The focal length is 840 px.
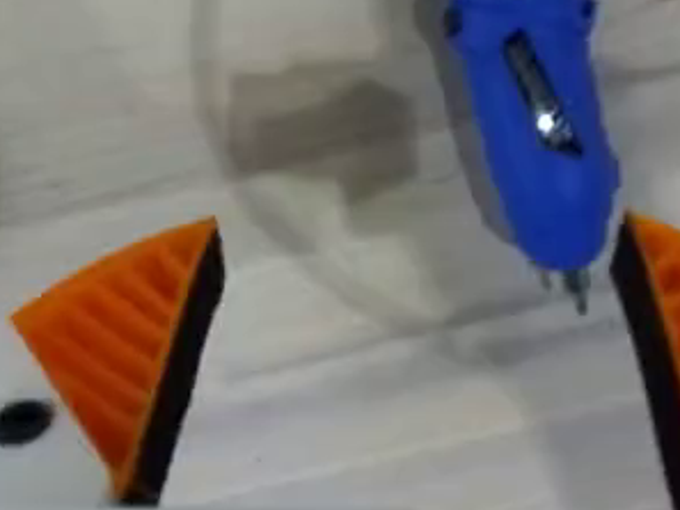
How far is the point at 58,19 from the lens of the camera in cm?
32.6

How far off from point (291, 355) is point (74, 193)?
0.377 feet

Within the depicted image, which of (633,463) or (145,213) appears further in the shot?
(633,463)

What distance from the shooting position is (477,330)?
37.2 cm

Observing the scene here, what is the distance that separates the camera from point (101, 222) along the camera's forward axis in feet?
1.163

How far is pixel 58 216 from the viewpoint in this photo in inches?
13.93

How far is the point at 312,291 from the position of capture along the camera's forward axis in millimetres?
365

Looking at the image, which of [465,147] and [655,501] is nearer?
[465,147]

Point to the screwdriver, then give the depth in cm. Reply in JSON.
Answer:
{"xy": [511, 78], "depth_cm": 29.2}

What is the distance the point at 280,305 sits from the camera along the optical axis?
0.368 m

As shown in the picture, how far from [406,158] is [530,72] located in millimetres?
73

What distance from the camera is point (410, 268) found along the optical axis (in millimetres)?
362

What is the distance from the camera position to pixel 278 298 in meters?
0.367

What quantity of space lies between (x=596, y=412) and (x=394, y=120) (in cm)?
16.8

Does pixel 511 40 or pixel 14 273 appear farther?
pixel 14 273

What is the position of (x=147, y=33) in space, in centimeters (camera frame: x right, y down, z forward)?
(-7.5, -8.7, 32.8)

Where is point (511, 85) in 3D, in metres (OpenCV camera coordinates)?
(0.061, -0.061, 0.293)

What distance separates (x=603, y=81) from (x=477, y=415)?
161 mm
